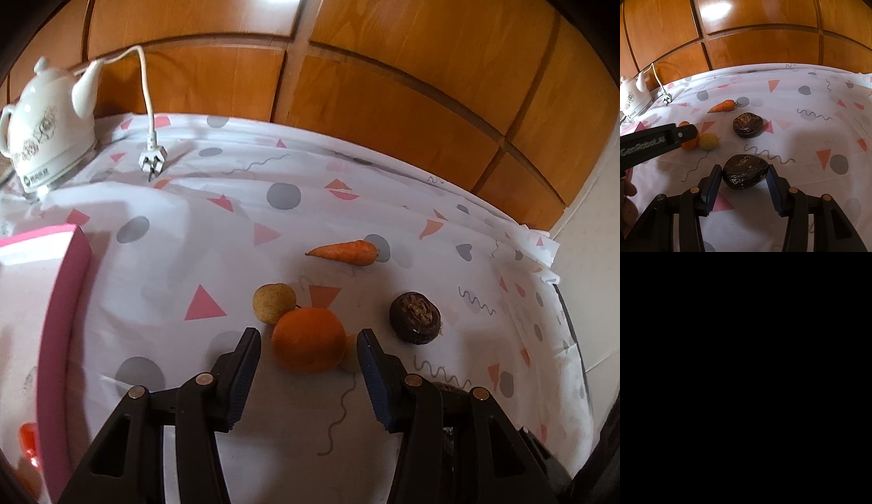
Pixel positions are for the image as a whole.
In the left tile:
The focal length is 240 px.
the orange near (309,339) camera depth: 11.3 cm
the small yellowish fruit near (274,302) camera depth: 13.5 cm
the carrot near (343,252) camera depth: 19.1 cm
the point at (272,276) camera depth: 17.0 cm
